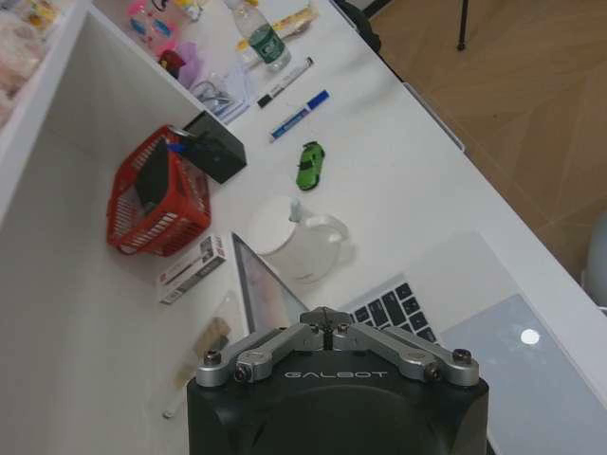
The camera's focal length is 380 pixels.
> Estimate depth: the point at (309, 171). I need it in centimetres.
59.0 centimetres
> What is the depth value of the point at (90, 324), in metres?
0.570 metres
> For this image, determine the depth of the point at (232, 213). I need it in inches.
27.1 inches
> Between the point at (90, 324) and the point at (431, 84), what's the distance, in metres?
1.549 metres
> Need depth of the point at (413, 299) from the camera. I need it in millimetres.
407 millimetres
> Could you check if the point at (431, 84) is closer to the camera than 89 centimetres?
no
